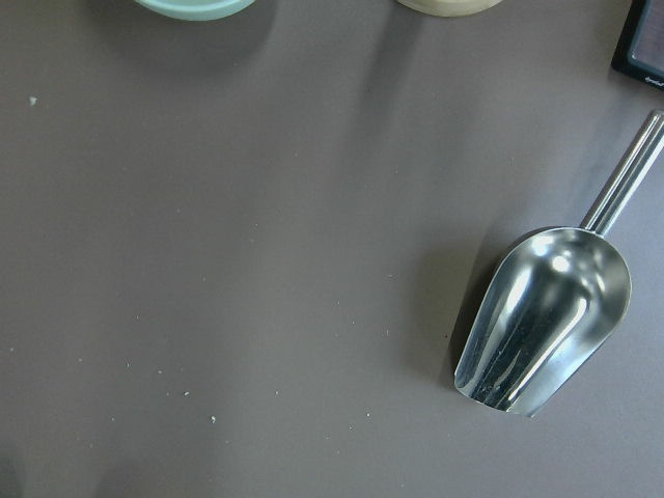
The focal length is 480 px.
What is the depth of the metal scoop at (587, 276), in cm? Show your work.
True size ≈ 8.4 cm
Endpoints: (539, 230), (624, 311)
Size in the image = √((624 − 539)² + (311 − 230)²) = 117 px
Distance from the camera = focal length × true size ÷ size in the image = 480 × 8.4 ÷ 117 = 34.5 cm
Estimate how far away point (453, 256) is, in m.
0.366
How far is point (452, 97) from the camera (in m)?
0.363
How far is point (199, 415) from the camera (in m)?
0.349
